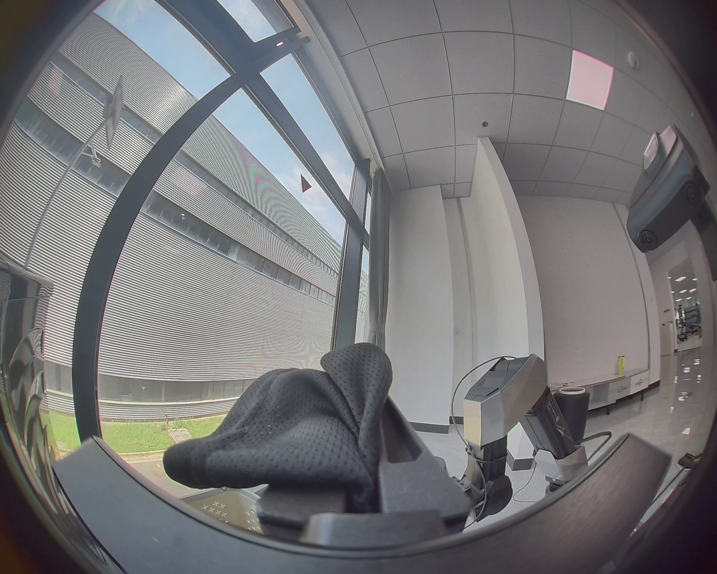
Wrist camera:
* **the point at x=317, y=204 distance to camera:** 1.31 m
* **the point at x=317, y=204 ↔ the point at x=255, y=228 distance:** 0.61 m
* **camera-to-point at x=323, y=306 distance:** 1.35 m
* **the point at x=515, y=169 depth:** 1.91 m
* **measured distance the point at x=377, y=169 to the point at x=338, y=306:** 1.84 m
